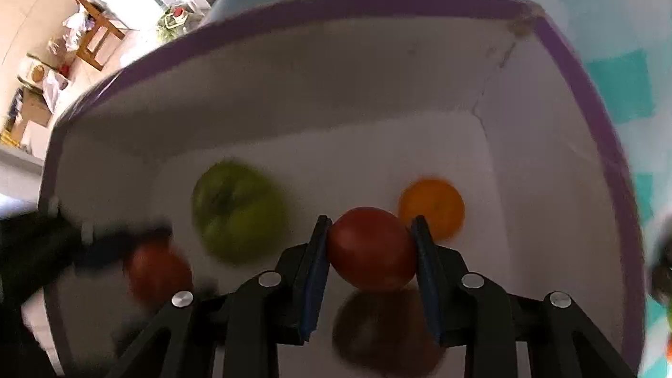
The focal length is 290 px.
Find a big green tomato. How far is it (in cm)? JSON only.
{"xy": [239, 209], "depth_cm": 15.4}
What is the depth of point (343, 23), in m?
0.126
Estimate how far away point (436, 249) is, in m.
0.096
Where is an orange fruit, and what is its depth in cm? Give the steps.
Position in the image: (434, 199)
Opposite edges: (404, 190), (462, 223)
Apparent size = sqrt((462 - 404)**2 + (223 - 190)**2) = 67 px
Actual size ~ 4.1 cm
Depth = focal length * actual size / apparent size = 290 * 4.1 / 67 = 17.7 cm
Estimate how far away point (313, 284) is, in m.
0.082
